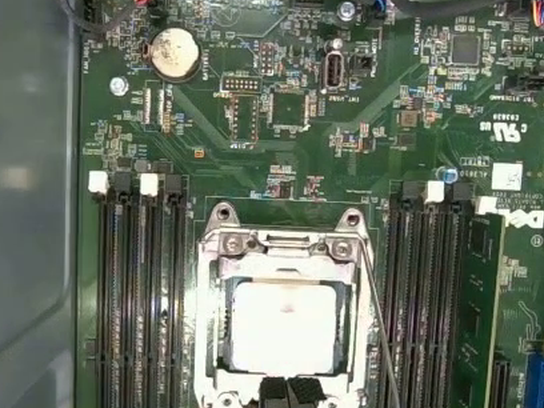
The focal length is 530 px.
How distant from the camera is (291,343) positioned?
0.230 metres

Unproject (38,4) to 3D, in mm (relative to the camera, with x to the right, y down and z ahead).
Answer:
(-83, -71, 183)

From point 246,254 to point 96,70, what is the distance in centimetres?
10.2

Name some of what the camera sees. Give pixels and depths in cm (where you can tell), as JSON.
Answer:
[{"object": "cpu", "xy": [288, 324], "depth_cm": 22.9}, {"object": "motherboard socket", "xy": [220, 331], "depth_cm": 23.4}, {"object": "thin wire lever", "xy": [380, 324]}]

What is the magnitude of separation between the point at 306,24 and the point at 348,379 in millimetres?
157

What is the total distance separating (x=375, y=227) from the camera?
0.235m

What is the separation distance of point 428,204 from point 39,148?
0.157m

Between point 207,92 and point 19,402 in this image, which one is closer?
point 19,402

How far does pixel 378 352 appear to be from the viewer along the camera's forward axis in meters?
0.239

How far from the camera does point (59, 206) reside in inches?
8.46

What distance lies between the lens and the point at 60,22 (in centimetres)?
20.5

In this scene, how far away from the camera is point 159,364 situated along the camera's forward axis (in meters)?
0.236

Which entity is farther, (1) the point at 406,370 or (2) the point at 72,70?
(1) the point at 406,370

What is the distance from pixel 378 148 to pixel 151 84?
10.2 cm

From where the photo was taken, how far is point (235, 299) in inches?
8.94

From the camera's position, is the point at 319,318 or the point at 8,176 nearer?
the point at 8,176

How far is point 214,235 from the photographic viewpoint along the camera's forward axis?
23.0 centimetres

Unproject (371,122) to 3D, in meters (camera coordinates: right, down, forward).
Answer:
(0.043, -0.036, 0.231)
